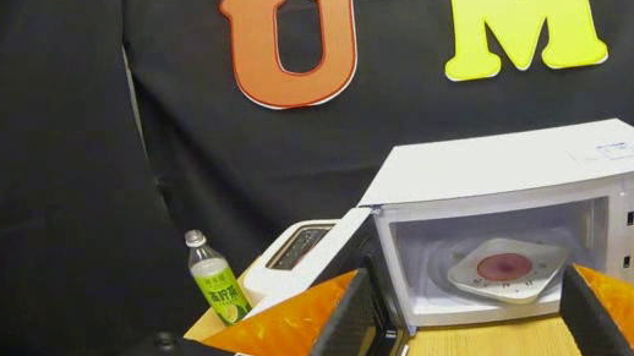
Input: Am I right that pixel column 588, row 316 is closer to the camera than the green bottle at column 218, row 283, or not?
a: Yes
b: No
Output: a
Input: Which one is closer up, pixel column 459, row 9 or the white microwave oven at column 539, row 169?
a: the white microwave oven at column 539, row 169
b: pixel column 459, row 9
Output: a
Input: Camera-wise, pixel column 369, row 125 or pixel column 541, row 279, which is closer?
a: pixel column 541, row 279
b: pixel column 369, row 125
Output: a
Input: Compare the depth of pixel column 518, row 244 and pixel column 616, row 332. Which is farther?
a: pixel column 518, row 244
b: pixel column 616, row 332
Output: a
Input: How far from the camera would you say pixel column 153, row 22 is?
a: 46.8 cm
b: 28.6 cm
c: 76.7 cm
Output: c
